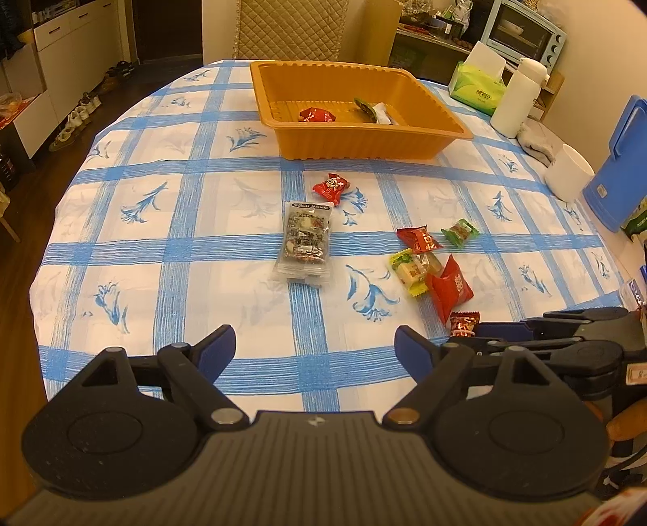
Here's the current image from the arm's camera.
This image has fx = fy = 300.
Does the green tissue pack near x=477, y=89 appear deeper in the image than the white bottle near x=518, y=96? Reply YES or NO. YES
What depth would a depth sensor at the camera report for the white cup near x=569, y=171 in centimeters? 37.7 centimeters
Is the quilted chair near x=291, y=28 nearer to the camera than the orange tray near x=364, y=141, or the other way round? the orange tray
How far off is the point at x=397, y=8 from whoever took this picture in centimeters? 74.3 centimeters
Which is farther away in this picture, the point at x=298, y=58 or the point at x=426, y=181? the point at x=298, y=58
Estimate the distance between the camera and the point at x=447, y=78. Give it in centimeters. 128.2 centimeters
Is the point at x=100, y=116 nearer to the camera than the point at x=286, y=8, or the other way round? the point at x=286, y=8
